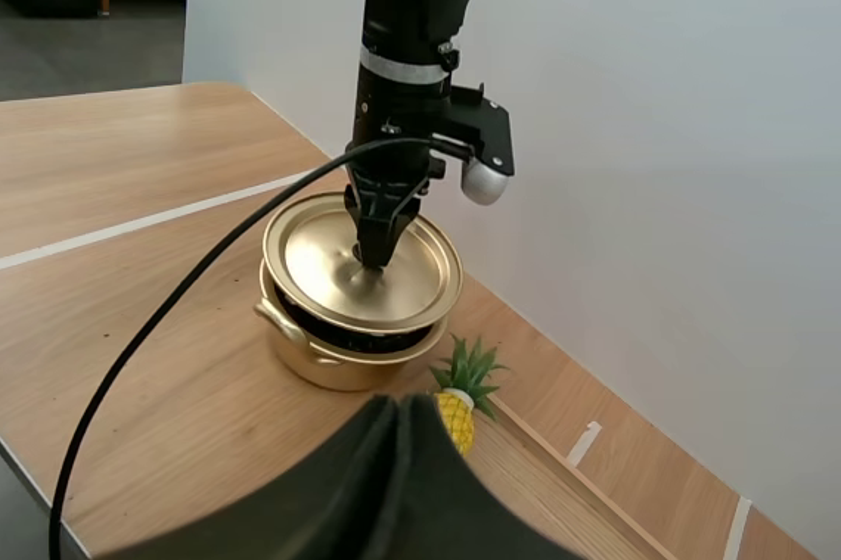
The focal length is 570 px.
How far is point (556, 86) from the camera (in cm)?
55.0
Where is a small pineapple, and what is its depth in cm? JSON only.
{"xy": [461, 395], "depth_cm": 46.5}
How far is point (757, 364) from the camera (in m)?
0.53
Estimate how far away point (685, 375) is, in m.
0.58
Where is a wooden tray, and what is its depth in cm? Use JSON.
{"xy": [533, 481], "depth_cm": 49.1}
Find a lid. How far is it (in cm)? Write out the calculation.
Location: (402, 296)
Edges: (265, 238), (457, 294)
Size in pixels = sqrt((457 - 265)^2 + (294 - 238)^2) = 200 px
True size ≈ 16.5 cm
Depth = focal length * true size / size in pixels = 570 * 16.5 / 200 = 47.0 cm
